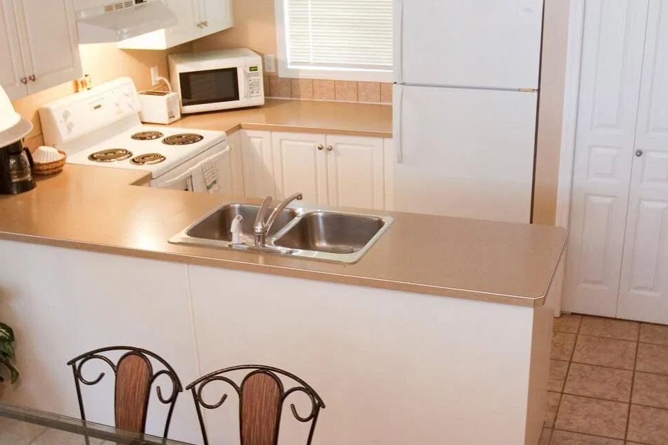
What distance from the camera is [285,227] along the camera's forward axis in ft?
12.3

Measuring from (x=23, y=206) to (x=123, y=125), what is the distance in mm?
1297

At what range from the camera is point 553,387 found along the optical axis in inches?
162

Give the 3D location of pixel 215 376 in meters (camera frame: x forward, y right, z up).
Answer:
(2.66, -0.36, -0.47)

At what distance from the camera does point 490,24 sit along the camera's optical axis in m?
4.39

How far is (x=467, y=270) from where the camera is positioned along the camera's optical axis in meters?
3.13

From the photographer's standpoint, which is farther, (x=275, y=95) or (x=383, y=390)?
(x=275, y=95)

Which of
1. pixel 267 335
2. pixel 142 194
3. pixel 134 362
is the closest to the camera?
pixel 134 362

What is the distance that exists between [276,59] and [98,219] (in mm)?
2414

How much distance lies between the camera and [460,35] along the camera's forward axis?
4444mm

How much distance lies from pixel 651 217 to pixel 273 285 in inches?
86.5

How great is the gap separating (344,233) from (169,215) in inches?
30.1

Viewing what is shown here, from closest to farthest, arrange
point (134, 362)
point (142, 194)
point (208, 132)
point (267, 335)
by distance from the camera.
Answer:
point (134, 362) < point (267, 335) < point (142, 194) < point (208, 132)

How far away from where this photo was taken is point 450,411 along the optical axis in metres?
3.23

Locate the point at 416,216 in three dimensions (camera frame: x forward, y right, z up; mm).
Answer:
(3677, 348, 22)

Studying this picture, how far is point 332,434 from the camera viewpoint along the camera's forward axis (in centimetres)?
347

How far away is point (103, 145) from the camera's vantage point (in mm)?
4902

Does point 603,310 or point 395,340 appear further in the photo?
point 603,310

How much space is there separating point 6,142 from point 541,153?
320 cm

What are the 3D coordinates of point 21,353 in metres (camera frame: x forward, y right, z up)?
(3.93, -1.41, -0.59)

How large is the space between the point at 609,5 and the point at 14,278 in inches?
119

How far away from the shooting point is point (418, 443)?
3331 mm
